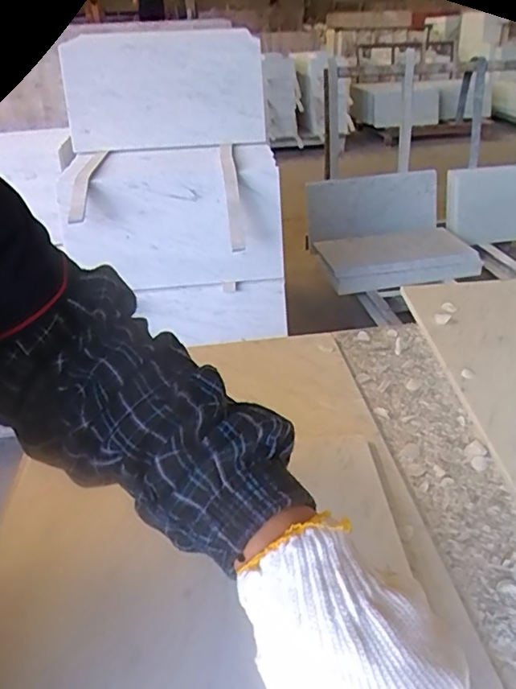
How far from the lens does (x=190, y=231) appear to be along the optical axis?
147.6 centimetres

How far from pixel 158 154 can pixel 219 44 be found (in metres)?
0.363

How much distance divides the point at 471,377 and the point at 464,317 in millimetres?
127

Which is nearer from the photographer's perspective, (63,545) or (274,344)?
(63,545)

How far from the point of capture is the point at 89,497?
45.1cm

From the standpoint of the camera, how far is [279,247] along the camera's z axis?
1.536 metres

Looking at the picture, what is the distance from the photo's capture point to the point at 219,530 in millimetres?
259

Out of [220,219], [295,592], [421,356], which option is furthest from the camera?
[220,219]

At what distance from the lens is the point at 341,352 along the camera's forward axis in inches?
25.48

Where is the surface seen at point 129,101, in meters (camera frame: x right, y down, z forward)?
(-0.373, -0.701, 1.578)

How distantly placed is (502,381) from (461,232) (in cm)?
198.6

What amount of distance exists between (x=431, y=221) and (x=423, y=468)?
2016 mm

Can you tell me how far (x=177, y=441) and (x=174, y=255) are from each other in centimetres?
128.1

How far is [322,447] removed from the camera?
19.49 inches

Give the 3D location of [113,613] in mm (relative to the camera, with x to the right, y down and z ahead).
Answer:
(-97, 181, 367)

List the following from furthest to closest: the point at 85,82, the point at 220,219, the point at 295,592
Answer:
the point at 85,82 > the point at 220,219 > the point at 295,592

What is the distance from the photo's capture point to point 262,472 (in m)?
0.274

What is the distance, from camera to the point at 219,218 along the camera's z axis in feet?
4.742

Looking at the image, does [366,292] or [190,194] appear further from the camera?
[366,292]

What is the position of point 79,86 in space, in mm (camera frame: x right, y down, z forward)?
(-520, -753, 1595)

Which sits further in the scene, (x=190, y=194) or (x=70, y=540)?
(x=190, y=194)

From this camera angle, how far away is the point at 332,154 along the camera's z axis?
7.655 feet

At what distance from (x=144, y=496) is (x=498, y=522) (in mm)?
302
